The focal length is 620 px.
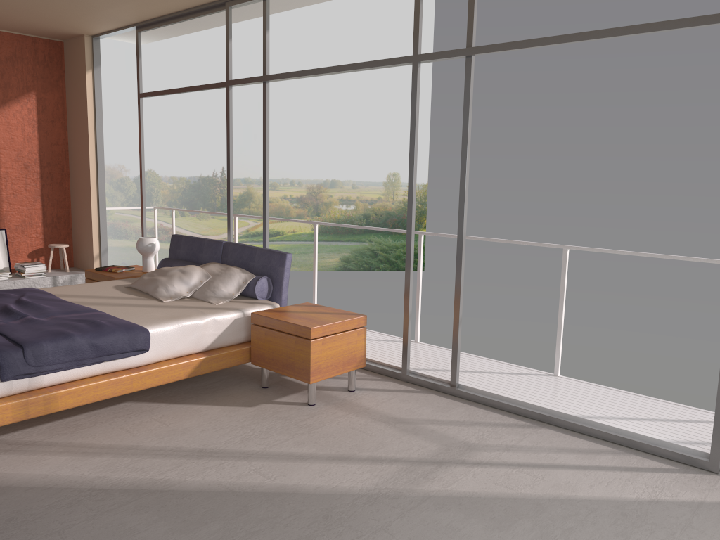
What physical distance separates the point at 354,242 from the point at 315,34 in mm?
8247

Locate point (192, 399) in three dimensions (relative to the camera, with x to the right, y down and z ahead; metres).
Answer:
(-1.17, 0.90, 4.34)

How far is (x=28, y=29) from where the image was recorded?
7.30 metres

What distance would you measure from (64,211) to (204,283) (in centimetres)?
414

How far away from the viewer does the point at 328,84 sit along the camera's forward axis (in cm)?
2444

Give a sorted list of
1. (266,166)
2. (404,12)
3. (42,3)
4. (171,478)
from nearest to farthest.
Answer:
(171,478) → (266,166) → (42,3) → (404,12)

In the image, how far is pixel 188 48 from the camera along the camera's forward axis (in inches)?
924

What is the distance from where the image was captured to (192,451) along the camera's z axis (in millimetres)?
3517

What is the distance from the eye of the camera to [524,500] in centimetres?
306

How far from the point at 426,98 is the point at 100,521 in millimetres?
24014

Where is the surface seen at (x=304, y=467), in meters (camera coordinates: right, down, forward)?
(-0.30, 1.07, 3.36)

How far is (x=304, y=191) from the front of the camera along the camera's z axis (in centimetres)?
2493

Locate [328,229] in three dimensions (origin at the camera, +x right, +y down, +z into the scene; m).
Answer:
(-1.27, -1.64, 25.31)

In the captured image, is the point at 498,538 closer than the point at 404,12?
Yes

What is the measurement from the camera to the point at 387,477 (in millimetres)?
3276

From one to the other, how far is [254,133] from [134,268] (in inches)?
738

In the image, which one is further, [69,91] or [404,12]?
[404,12]

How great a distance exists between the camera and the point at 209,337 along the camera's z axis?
14.4ft

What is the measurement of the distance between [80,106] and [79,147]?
502 mm

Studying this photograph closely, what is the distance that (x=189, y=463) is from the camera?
337 centimetres

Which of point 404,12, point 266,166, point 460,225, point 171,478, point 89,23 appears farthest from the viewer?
point 404,12

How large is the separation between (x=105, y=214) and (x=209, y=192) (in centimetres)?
1686

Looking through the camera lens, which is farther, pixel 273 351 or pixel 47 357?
pixel 273 351
